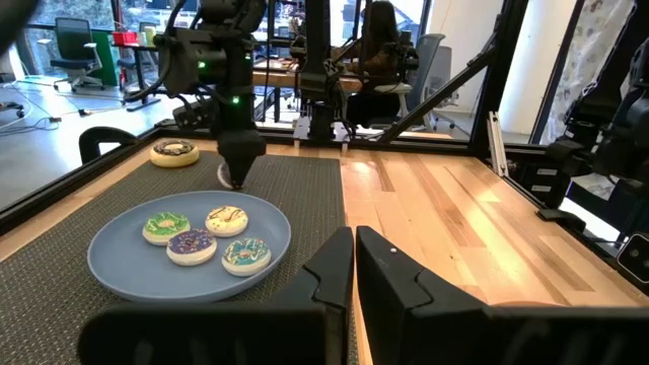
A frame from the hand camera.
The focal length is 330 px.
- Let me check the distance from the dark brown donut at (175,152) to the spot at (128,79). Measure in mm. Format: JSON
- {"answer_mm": 4496}
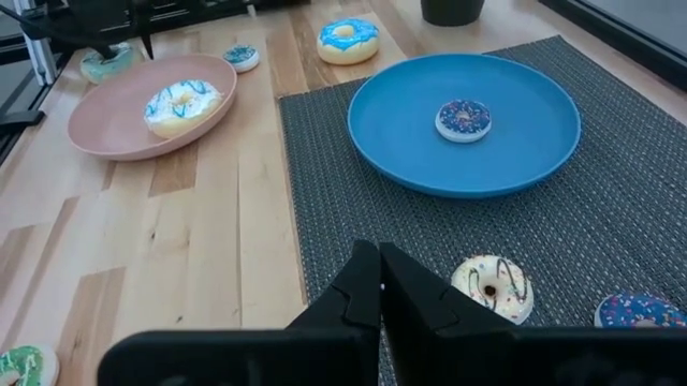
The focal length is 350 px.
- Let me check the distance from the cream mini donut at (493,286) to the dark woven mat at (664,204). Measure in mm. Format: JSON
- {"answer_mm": 161}
